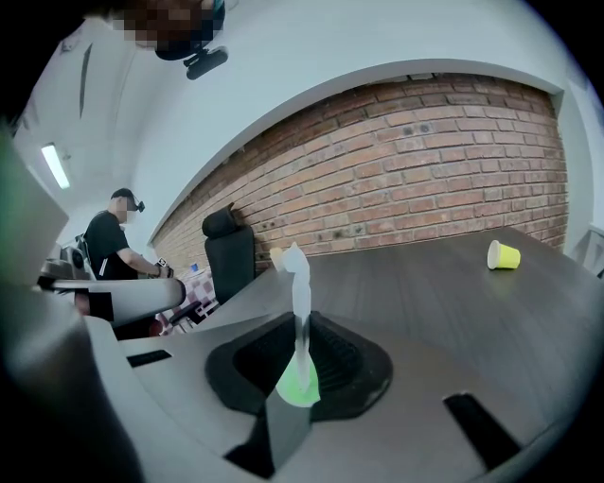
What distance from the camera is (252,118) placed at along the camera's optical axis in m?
0.465

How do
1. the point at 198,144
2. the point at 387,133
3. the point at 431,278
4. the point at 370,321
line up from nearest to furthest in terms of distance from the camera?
the point at 370,321 → the point at 431,278 → the point at 387,133 → the point at 198,144

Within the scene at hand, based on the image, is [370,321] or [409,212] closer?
[370,321]

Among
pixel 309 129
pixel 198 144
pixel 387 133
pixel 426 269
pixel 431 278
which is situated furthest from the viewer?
pixel 198 144

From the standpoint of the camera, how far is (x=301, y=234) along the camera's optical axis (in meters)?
0.696

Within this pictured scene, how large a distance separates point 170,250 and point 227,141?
2050 millimetres

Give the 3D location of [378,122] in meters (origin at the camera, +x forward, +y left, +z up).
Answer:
(0.408, -0.287, 0.450)

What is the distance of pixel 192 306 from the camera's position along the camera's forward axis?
2.460 ft

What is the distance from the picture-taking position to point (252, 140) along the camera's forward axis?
635 mm

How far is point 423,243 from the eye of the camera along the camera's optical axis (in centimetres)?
45.1

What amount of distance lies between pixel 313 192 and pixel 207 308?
1.063 m

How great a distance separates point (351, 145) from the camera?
0.479 meters

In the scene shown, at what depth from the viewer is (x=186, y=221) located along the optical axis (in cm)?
116.8

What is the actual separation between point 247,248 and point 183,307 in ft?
2.130

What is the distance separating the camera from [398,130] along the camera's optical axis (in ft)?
1.280

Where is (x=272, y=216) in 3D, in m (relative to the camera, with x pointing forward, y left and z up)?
(0.738, 0.157, 0.130)

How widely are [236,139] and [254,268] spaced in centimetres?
63.3

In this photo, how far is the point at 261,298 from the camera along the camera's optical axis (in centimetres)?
44.9

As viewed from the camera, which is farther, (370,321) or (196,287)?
(196,287)

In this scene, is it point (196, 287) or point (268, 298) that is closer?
point (268, 298)

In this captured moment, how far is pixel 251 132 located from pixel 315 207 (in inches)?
17.99

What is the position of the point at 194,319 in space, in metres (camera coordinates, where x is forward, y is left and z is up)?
(0.762, 0.725, -0.532)

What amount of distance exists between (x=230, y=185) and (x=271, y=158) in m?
0.337
